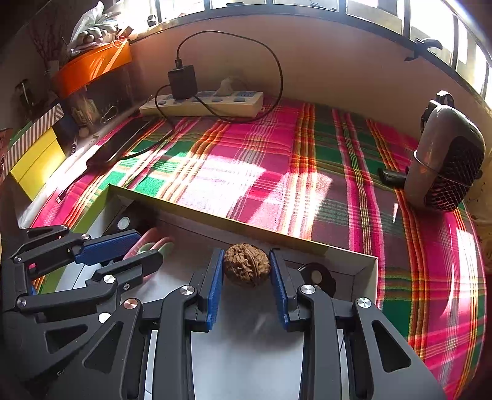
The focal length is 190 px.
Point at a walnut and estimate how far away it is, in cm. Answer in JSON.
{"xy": [246, 266], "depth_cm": 10.3}
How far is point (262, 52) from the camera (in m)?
0.289
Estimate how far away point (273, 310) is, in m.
0.116
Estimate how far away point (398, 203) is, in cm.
17.0
